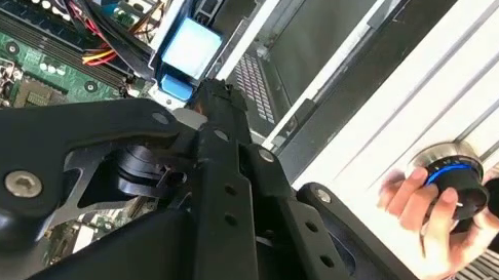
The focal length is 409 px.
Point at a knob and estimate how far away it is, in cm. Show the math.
Position in the image: (454, 177)
Edges: (436, 143), (475, 213)
Size in pixels = √((475 − 436)² + (213 − 143)²) = 80 px
True size ≈ 7.7 cm
Depth = focal length × true size / size in pixels = 409 × 7.7 / 80 = 39.4 cm
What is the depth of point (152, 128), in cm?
10.7
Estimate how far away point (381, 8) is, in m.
0.181
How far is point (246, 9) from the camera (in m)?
0.200
